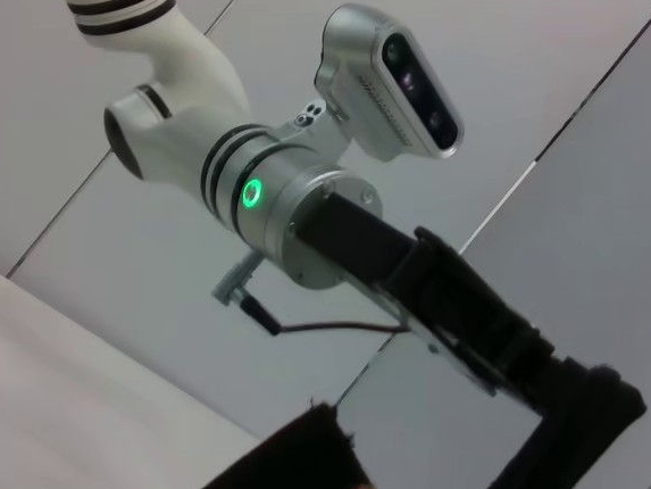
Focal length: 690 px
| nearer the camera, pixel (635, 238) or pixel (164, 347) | Pixel (635, 238). |
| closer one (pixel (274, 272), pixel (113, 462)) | Pixel (113, 462). |
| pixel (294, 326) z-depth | 83.6 cm. |
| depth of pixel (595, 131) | 83.7 cm. |
